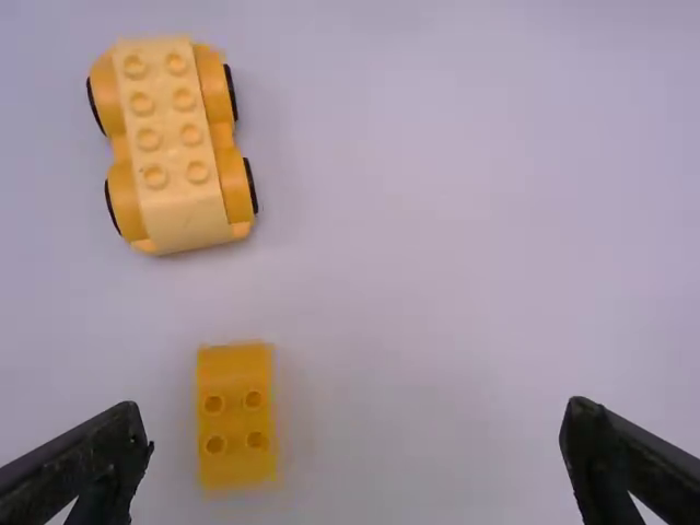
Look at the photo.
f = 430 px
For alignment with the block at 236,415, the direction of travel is left.
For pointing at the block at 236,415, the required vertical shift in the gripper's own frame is down.
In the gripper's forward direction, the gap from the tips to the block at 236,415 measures 60 millimetres.
